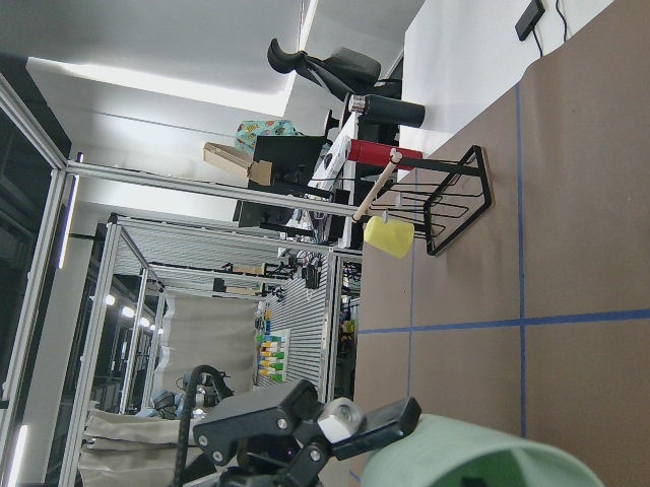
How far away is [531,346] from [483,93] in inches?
25.94

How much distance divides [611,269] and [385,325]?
73.8cm

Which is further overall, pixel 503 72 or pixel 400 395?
pixel 400 395

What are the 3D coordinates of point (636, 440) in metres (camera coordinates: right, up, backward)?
(0.328, -0.211, -0.492)

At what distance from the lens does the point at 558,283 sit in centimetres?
63.4

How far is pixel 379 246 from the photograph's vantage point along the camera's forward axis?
0.94 m

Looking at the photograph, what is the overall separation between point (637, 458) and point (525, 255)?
0.995 feet

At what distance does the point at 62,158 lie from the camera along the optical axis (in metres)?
1.30

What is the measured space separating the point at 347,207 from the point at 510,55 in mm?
664

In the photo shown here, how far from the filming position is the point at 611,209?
56.2cm

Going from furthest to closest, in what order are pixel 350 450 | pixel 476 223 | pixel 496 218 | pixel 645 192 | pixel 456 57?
pixel 456 57 → pixel 476 223 → pixel 496 218 → pixel 645 192 → pixel 350 450

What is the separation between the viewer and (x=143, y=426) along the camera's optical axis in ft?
5.80

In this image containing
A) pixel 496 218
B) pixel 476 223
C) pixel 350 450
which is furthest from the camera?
pixel 476 223

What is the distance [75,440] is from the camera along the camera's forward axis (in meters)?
1.72

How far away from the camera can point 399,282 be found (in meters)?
1.18

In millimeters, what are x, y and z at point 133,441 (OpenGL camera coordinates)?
(-708, -740, -1727)

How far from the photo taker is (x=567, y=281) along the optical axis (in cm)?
61.8

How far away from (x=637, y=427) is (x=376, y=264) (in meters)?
0.91

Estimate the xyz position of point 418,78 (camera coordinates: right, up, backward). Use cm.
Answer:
(30.4, 53.0, -152.0)

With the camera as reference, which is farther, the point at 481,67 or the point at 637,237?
the point at 481,67

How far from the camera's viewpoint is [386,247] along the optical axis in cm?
93.9

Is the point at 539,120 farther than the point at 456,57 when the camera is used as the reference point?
No

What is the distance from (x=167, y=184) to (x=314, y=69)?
173.8 centimetres
